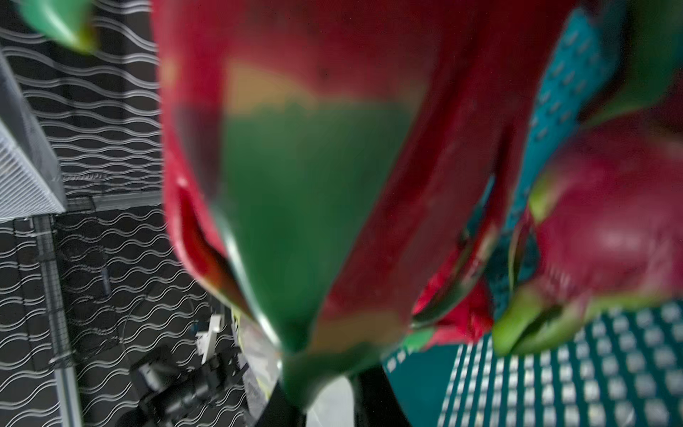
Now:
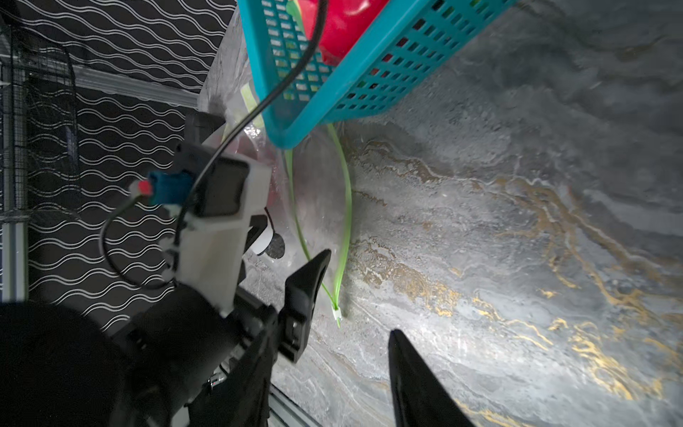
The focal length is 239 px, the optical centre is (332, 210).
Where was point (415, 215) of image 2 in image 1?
hidden
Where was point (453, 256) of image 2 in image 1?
out of view
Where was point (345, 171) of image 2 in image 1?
hidden
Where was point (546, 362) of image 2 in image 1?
out of view
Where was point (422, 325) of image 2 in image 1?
out of view
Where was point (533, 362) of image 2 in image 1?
out of view
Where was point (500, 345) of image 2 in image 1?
out of view
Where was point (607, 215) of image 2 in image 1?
out of view
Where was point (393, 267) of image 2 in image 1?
out of view
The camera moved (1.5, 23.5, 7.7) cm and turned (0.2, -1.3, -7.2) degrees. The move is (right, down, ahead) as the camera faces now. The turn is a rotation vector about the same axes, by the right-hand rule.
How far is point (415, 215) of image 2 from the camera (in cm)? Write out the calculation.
Match in image 1: hidden, so can't triangulate
Depth ~ 21.2 cm
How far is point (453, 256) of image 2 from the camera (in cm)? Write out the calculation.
Match in image 1: out of view, so can't triangulate
Depth ~ 18.9 cm
